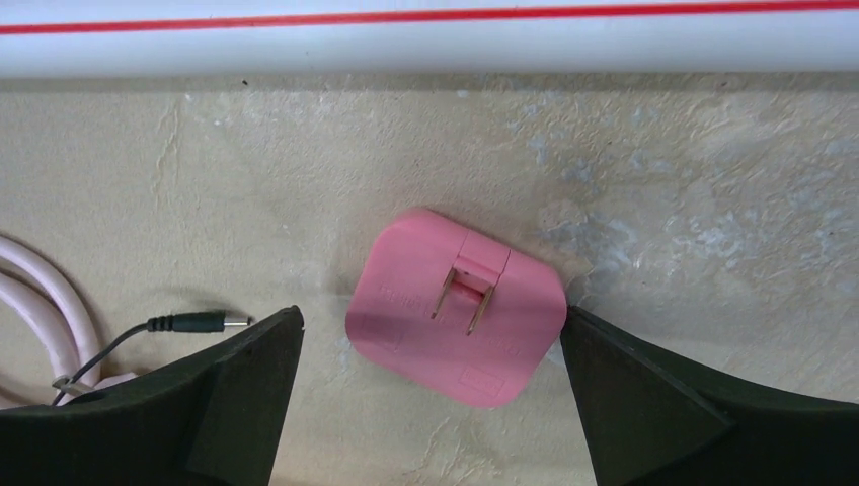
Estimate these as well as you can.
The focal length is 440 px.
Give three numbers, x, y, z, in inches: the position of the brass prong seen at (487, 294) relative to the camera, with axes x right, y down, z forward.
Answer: [0.6, 0.5, 5.2]
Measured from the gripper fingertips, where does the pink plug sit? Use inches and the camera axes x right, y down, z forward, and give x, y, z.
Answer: [0.3, -0.3, -0.5]
